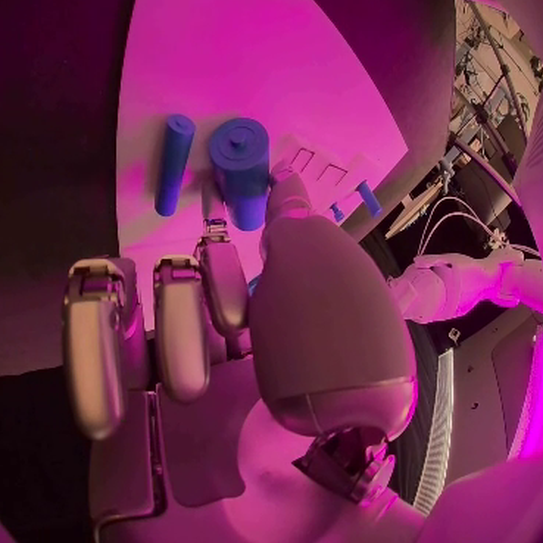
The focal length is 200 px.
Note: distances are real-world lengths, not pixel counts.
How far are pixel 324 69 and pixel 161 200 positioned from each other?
0.399 feet

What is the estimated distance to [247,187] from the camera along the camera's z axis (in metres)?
0.106

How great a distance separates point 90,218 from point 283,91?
139 mm

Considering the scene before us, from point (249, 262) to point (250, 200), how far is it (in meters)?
0.170

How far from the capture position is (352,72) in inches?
4.21

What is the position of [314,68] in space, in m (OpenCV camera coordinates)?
(0.028, -0.098, 0.093)

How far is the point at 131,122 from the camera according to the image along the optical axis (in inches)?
2.64

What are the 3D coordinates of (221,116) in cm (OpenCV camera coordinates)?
(-2.7, -6.7, 9.2)

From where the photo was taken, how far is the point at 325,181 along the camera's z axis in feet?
0.563

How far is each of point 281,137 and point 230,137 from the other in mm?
49

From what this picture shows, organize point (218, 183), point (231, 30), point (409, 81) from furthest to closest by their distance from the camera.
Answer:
point (409, 81) → point (218, 183) → point (231, 30)

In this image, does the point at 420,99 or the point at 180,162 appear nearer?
the point at 180,162

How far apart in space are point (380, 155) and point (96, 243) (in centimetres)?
32.6

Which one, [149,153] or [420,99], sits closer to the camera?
[149,153]

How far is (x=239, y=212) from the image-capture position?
12.2cm

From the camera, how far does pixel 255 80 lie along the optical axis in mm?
85

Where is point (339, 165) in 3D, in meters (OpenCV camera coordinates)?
(0.061, -0.074, 0.160)

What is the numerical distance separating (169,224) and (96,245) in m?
0.060

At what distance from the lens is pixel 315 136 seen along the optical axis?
0.143m

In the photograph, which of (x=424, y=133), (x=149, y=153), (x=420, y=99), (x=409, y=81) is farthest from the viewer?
(x=424, y=133)

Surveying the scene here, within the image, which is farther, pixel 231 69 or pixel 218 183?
pixel 218 183

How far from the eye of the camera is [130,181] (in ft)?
0.294

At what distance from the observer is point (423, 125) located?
240mm
